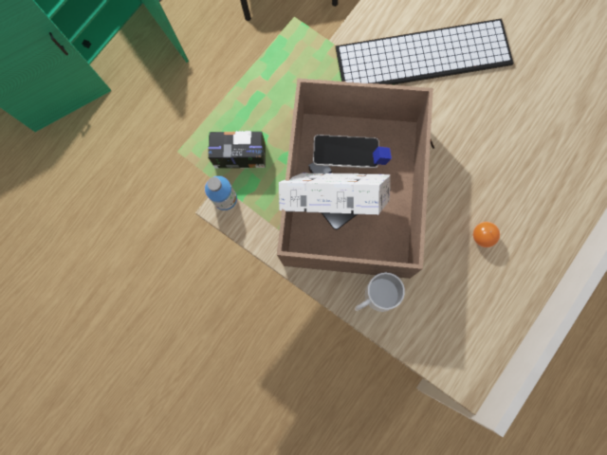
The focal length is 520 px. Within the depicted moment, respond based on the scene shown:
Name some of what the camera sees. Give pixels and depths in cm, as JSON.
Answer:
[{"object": "block", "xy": [381, 155], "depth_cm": 121.7}, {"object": "box", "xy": [237, 149], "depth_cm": 123.2}, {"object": "keyboard", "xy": [426, 54], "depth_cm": 132.8}, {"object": "phone", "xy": [344, 151], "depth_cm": 125.0}]

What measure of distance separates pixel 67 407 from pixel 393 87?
165.7 cm

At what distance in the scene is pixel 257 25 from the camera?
2.246 meters

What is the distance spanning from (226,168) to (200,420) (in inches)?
41.97

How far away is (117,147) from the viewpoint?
2157 millimetres

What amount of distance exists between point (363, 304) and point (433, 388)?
0.686m

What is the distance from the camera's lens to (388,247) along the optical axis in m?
1.242

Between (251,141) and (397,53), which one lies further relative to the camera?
(397,53)

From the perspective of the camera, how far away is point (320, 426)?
189.1 centimetres

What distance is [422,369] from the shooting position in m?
1.183

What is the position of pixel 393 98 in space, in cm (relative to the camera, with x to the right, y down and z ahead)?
(20.4, -29.5, 119.1)

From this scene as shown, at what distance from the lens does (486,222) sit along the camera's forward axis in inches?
47.52

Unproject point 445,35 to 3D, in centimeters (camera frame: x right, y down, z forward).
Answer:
(36.3, -49.1, 133.6)

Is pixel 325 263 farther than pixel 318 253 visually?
No

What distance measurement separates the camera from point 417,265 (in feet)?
3.488

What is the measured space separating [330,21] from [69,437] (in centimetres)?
194.6

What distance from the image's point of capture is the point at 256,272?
2.020m

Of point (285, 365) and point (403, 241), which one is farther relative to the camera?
point (285, 365)
